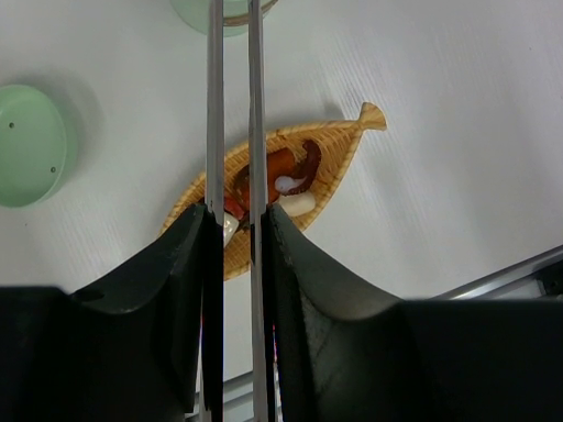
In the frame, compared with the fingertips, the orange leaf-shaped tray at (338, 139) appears higher.
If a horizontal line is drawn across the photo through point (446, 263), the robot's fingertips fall above it.
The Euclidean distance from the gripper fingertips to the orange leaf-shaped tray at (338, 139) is 27 cm.
